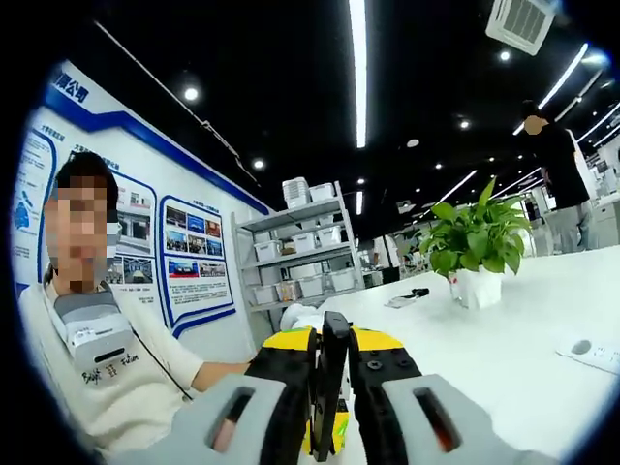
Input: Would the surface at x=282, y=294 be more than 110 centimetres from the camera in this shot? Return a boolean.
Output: True
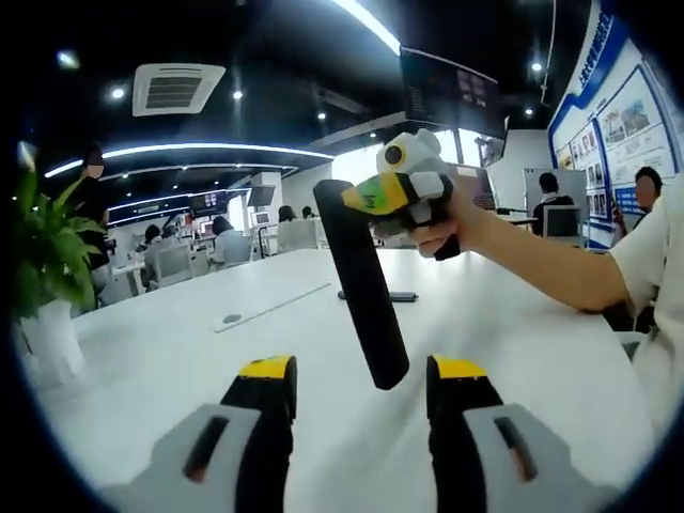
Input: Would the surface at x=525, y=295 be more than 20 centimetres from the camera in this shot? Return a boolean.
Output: True
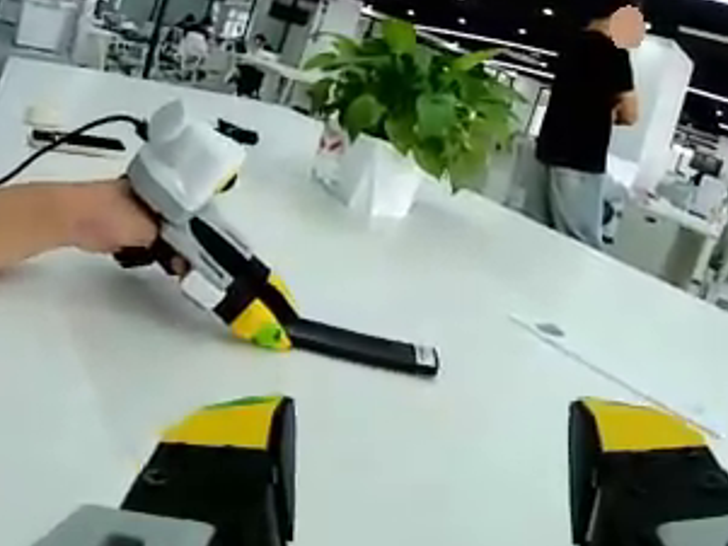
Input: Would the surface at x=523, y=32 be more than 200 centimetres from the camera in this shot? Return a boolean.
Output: True
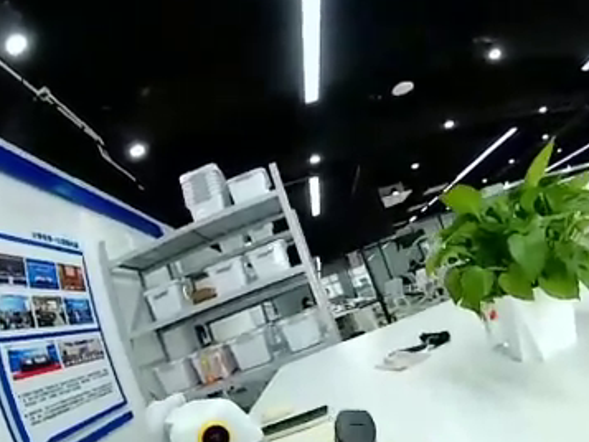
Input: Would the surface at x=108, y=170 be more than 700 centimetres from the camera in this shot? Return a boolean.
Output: False
